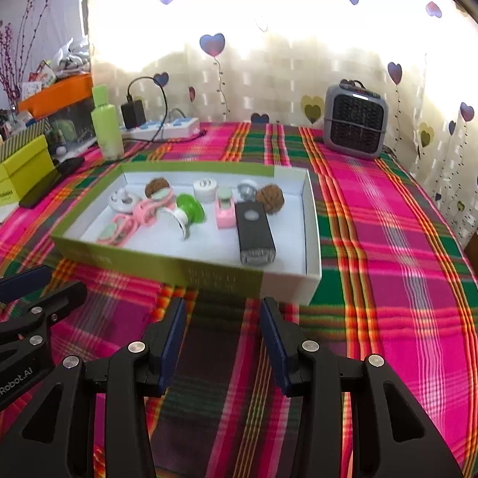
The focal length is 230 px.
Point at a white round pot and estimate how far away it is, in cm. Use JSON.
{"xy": [205, 188], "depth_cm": 23.5}
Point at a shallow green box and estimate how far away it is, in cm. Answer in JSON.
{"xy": [148, 257], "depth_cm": 15.3}
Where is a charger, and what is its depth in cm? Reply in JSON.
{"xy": [134, 114], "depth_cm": 42.1}
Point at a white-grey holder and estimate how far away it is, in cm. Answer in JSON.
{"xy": [123, 200], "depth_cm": 23.2}
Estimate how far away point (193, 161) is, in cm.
24.9
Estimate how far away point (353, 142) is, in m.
0.316
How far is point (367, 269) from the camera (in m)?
0.170
